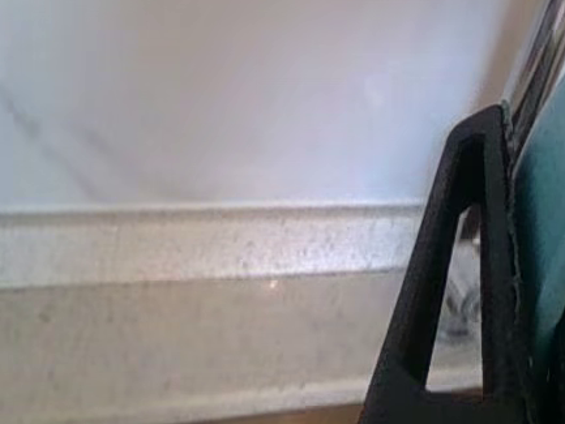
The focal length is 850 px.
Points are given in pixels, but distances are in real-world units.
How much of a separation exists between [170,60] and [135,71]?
0.73 inches

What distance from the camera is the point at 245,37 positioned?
45.5cm

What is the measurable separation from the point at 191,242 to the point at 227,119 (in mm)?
84

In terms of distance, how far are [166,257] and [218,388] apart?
92 mm

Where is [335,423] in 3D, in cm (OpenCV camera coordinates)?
(3.2, 11.6, 47.4)

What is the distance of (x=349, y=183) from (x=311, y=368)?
11.7 cm

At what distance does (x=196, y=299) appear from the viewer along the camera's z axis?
52.9 centimetres

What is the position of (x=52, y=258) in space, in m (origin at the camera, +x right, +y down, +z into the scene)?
(-0.126, 0.026, 0.510)

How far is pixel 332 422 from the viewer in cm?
47.4

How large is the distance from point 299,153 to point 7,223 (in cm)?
16.4

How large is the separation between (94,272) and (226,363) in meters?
0.10

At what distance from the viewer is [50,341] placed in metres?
0.49

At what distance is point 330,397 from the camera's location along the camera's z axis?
1.573 ft

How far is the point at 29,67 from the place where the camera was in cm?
44.3

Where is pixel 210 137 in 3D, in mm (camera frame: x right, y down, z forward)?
(-37, -42, 490)

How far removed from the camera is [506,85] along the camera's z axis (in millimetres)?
499

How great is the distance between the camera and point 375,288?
1.828 feet

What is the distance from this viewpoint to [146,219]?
20.15 inches
